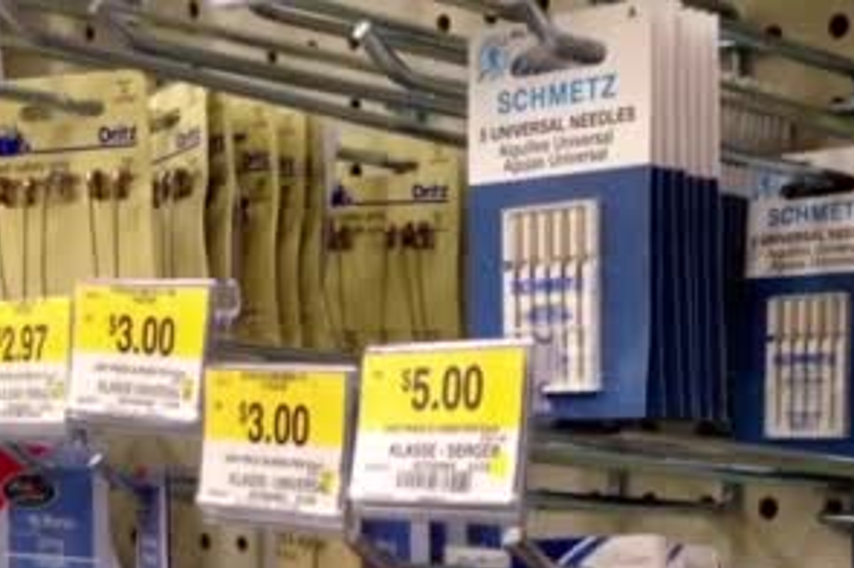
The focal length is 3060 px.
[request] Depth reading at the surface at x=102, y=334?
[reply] About 1007 millimeters
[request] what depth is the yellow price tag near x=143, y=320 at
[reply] About 992 millimeters
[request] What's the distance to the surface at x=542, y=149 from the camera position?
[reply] About 913 millimeters
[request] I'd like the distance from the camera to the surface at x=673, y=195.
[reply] About 901 millimeters
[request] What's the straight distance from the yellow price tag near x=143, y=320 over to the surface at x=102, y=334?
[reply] About 21 millimeters
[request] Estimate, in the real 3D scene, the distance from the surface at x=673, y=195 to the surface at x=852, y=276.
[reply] About 146 millimeters
